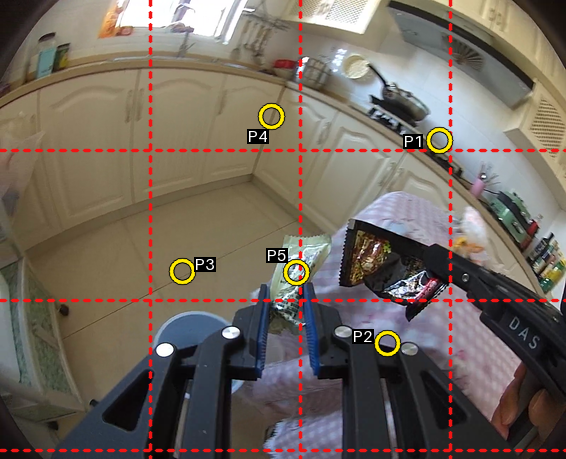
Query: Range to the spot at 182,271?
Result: 875 millimetres
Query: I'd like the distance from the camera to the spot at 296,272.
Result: 136 millimetres
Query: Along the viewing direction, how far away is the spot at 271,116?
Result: 1220 millimetres
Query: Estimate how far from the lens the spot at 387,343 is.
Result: 185 millimetres
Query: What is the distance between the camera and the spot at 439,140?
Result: 1098 millimetres
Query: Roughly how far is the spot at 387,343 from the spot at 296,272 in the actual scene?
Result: 139 millimetres
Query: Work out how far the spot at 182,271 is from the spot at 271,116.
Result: 1035 millimetres
